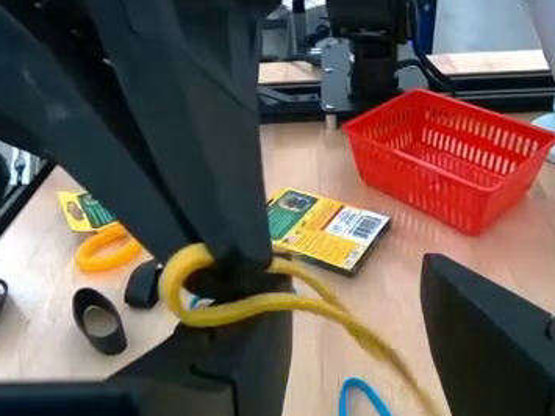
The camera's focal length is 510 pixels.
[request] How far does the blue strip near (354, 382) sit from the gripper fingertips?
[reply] approx 214 mm
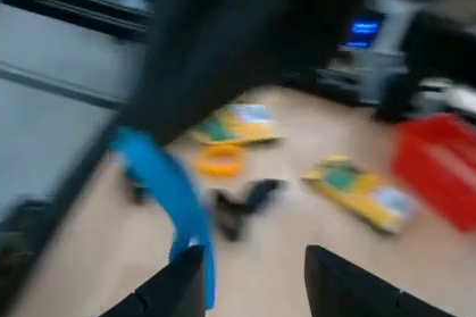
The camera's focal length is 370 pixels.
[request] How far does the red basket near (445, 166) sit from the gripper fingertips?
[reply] approx 391 mm
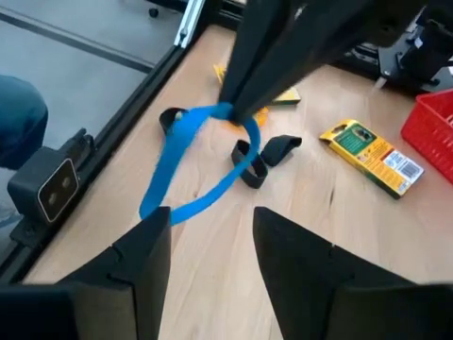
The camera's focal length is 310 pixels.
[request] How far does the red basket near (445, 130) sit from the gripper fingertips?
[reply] approx 404 mm
